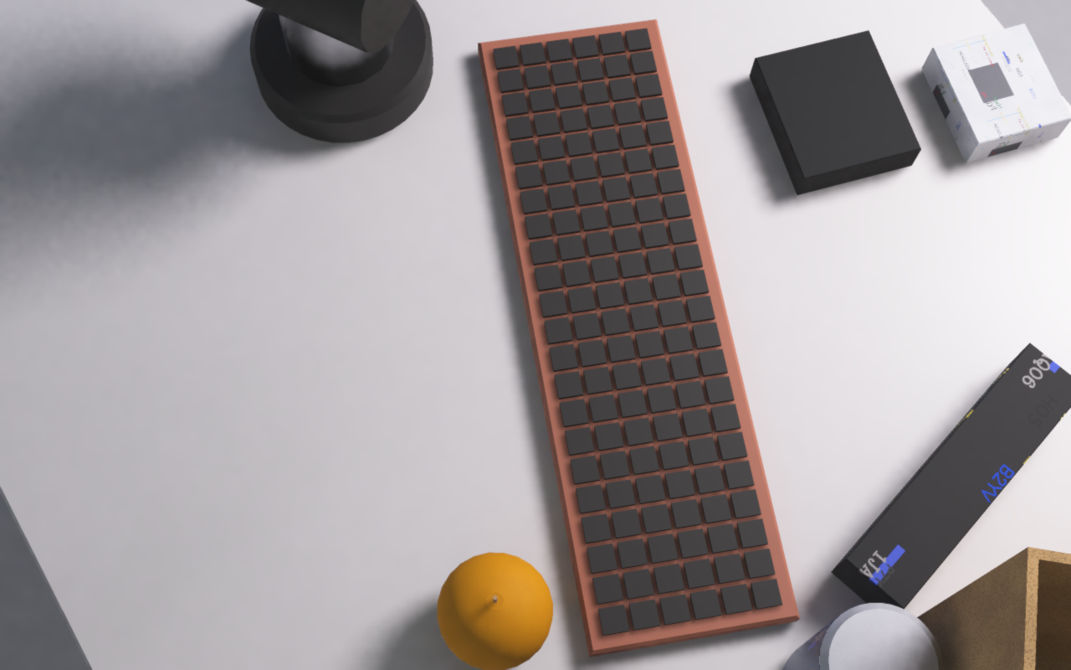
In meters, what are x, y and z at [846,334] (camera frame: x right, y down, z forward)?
(0.207, 0.000, 0.940)

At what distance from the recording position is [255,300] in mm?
938

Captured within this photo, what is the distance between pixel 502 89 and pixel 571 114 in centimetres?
5.2

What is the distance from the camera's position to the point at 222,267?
3.103ft

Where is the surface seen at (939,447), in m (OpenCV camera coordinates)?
(0.253, 0.071, 0.883)

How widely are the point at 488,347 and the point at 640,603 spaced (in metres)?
0.196

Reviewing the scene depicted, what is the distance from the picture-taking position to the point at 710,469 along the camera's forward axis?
88.6 centimetres

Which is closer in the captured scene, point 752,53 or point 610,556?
point 610,556

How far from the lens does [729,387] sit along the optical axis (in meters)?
0.906

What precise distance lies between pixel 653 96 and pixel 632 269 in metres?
0.135

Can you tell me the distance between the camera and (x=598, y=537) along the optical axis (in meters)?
0.869

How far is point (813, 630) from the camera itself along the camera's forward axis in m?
0.868

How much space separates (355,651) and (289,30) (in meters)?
0.398

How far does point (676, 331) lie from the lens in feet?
3.017

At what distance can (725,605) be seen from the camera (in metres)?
0.855

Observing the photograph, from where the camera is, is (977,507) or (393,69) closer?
(977,507)

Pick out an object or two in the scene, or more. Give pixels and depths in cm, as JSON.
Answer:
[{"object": "box", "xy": [996, 93], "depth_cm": 97.8}]

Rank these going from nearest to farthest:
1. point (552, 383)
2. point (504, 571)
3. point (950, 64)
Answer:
point (504, 571)
point (552, 383)
point (950, 64)
